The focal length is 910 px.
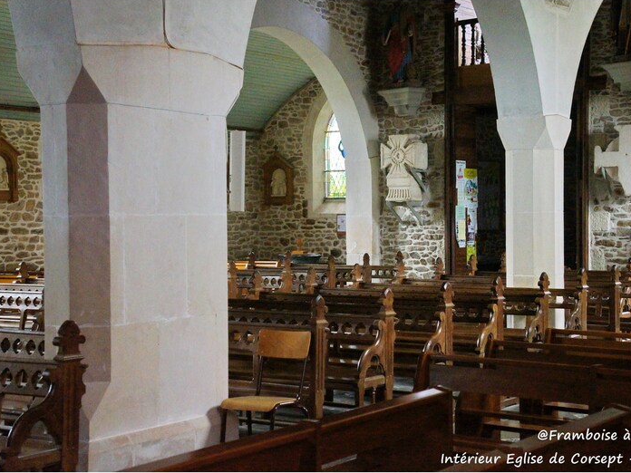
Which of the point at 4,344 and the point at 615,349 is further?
the point at 615,349

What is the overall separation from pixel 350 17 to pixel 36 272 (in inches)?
242

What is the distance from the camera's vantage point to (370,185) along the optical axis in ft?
48.4

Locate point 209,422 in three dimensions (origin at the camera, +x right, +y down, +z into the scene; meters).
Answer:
(-0.56, 0.98, 4.80)

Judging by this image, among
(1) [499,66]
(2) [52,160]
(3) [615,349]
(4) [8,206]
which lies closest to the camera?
(2) [52,160]

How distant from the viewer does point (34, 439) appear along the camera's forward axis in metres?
4.29

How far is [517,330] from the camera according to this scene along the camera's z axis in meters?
8.77

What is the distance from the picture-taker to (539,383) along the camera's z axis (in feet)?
15.4

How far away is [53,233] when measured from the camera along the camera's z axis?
4401 mm

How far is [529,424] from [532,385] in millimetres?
861

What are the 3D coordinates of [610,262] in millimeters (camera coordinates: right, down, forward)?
(4441, 389, 13619)

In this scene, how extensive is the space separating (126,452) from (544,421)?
7.20 ft

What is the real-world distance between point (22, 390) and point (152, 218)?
3.33ft

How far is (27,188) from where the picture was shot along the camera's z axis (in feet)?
48.5

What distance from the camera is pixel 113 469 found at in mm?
4252

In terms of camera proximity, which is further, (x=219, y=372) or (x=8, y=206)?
(x=8, y=206)

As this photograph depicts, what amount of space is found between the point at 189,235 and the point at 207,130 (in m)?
0.58

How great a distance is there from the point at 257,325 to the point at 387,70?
951 cm

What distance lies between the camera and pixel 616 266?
13416mm

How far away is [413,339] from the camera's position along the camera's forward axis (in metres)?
7.52

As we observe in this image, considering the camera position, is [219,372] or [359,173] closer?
[219,372]

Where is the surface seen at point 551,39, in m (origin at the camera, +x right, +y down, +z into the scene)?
(2.48, -2.07, 9.50)

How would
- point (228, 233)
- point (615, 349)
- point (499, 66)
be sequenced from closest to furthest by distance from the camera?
point (615, 349)
point (499, 66)
point (228, 233)
